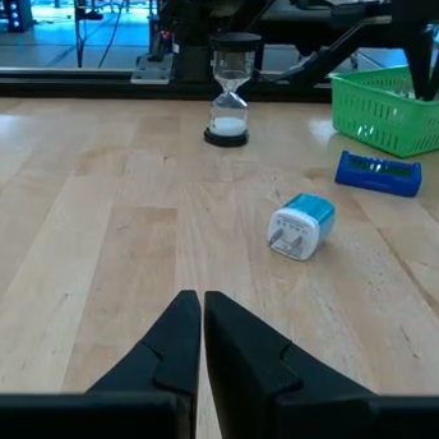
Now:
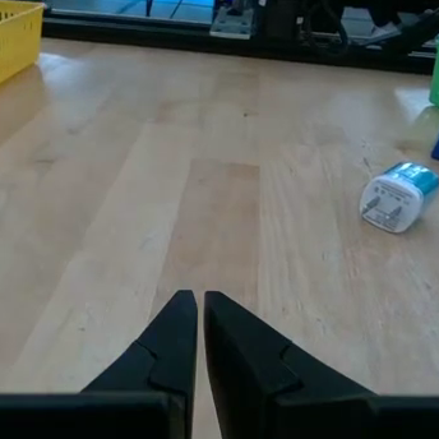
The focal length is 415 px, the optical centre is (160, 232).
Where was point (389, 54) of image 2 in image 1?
[296, 87]
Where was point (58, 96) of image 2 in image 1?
out of view
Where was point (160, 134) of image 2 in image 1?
[82, 186]
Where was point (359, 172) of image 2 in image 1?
[270, 204]
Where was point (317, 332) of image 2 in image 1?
hidden
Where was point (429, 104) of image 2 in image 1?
[334, 131]
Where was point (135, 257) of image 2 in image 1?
[53, 315]
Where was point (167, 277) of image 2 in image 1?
[85, 331]
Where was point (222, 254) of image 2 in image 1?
[139, 302]
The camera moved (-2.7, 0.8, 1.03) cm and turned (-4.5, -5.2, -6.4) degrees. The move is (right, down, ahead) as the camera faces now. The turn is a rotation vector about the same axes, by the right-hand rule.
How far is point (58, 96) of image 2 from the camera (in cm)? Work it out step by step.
Match in image 1: out of view, so can't triangulate
Estimated depth ≈ 38.6 cm
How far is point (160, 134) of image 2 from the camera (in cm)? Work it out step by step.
Match in image 1: (82, 186)
Lens distortion: small
Corrected for the turn = (82, 186) rotated by (4.5, 5.2, 6.4) degrees = (127, 147)
Parallax in x = 127 - 160 = -33 px
Pixels from centre = 127 - 160 = -33 px
Depth = (focal length × move right - pixels from centre × move ahead) / parallax = (415 × (-2.7) - (-33) × 1.03) / (-33) = (-1120.5 - (-33.99)) / (-33) = -1086.51 / (-33) = 32.9 cm
